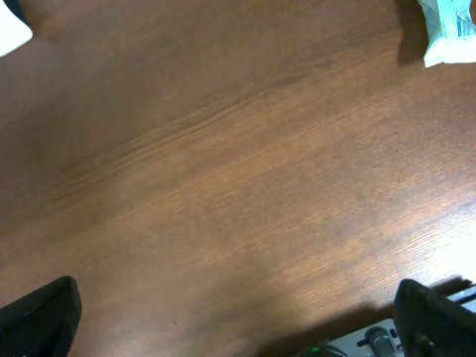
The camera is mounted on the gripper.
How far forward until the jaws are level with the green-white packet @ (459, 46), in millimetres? About 338 millimetres, forward only.
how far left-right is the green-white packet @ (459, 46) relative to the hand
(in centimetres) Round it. My estimate is 26 centimetres to the right.
